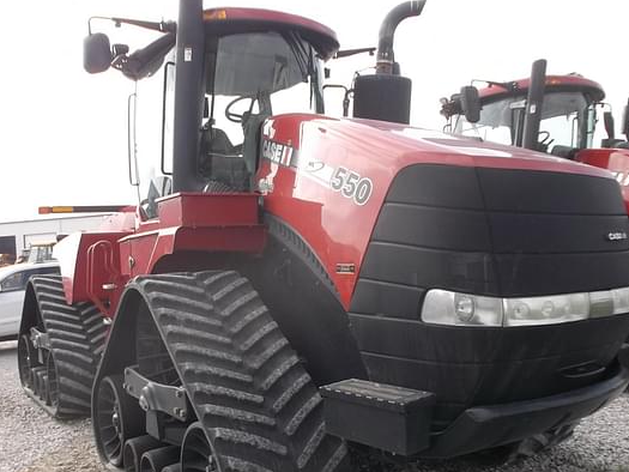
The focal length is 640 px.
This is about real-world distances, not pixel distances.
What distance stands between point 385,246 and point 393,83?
178cm

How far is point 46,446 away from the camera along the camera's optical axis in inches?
186

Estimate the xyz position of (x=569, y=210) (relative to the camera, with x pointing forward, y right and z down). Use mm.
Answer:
(2546, 1026, -103)

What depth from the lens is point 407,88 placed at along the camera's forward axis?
3944mm

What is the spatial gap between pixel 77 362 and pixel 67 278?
71 cm

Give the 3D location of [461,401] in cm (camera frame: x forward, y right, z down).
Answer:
(238, 56, 63)

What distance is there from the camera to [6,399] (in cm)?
649

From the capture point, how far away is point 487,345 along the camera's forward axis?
2.30m

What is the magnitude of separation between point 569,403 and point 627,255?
732 millimetres

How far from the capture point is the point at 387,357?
244 cm

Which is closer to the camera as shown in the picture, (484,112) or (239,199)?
(239,199)

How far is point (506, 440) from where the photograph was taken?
8.11 ft

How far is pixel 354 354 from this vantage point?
8.67 feet

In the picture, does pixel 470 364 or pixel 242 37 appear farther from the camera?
pixel 242 37

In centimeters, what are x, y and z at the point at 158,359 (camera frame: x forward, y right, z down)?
(364, -89, 71)

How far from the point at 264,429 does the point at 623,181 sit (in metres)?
4.44

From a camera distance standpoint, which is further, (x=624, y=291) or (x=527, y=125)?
(x=527, y=125)

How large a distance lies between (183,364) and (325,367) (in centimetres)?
64

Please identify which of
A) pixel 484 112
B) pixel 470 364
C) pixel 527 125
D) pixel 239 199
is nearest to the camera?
pixel 470 364

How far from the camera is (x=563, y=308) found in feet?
7.97

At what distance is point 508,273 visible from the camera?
2.33 m

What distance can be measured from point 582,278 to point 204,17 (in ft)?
7.99

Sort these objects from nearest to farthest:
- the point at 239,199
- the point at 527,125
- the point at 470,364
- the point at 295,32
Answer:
the point at 470,364 → the point at 239,199 → the point at 295,32 → the point at 527,125
